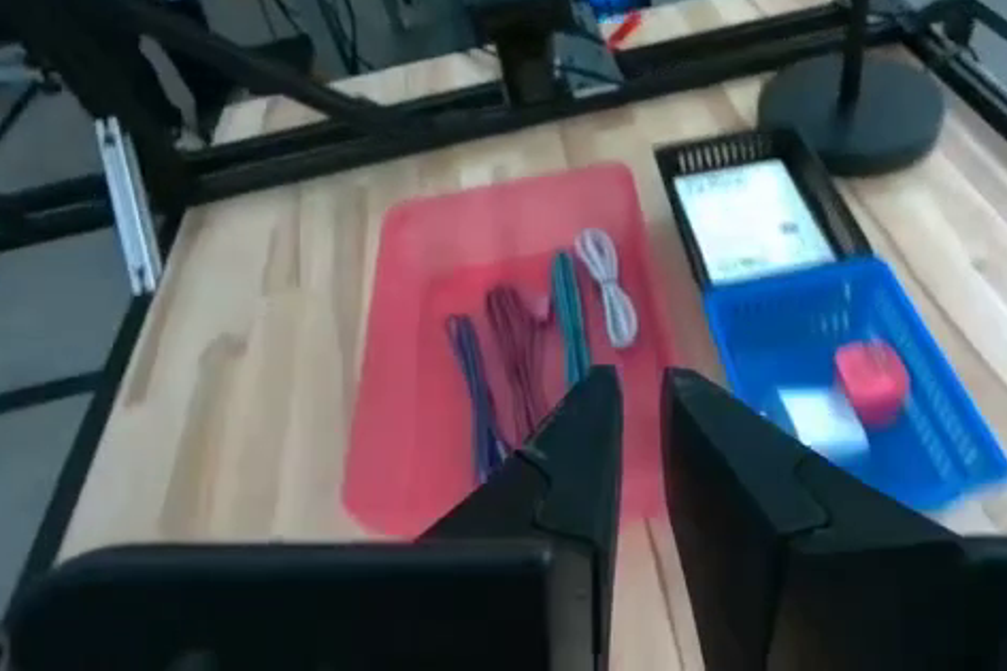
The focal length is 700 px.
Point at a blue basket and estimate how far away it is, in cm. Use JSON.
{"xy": [952, 416], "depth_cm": 36.0}
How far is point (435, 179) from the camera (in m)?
0.64
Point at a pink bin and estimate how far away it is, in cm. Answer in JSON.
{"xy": [409, 331], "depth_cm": 49.5}
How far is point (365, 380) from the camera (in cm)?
40.1
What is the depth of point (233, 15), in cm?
167.8
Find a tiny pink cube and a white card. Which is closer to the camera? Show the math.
Tiny pink cube: pixel (871, 378), depth ≈ 38.1 cm
White card: pixel (761, 220), depth ≈ 48.1 cm
Compare the depths: 38.1 < 48.1
Closer to the camera: tiny pink cube
